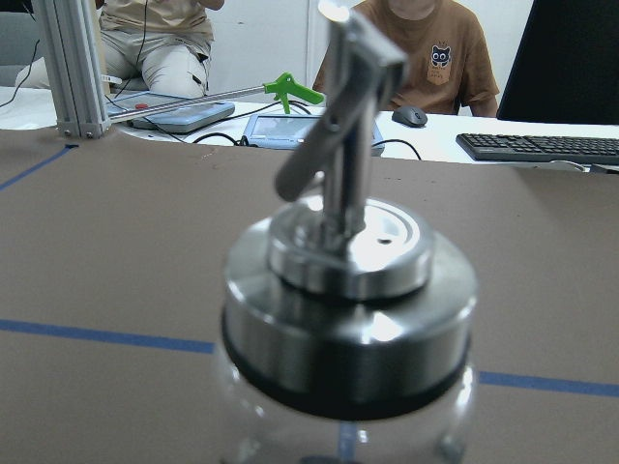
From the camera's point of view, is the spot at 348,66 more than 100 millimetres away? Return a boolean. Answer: False
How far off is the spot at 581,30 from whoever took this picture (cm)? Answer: 63.4 centimetres.
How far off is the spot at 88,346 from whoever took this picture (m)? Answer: 0.292 metres.
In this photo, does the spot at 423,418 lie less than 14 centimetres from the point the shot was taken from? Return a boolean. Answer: True
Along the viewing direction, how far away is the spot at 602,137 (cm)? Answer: 106.9 centimetres.
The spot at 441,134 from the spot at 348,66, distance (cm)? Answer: 108.9 centimetres.
